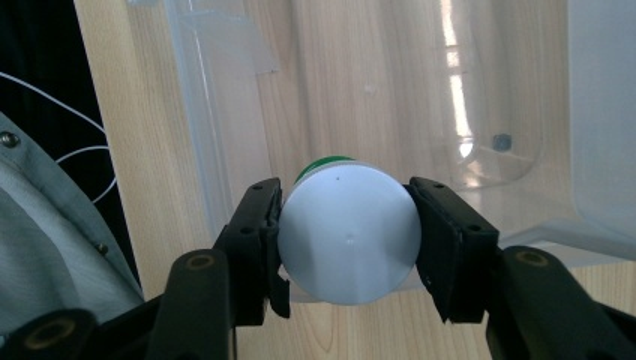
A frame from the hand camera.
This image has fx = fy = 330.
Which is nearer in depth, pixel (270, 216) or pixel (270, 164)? Pixel (270, 216)
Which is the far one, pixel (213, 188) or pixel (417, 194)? Pixel (213, 188)
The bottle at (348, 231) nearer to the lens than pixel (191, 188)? Yes
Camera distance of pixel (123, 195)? 21.1 cm
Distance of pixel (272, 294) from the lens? 7.8 cm
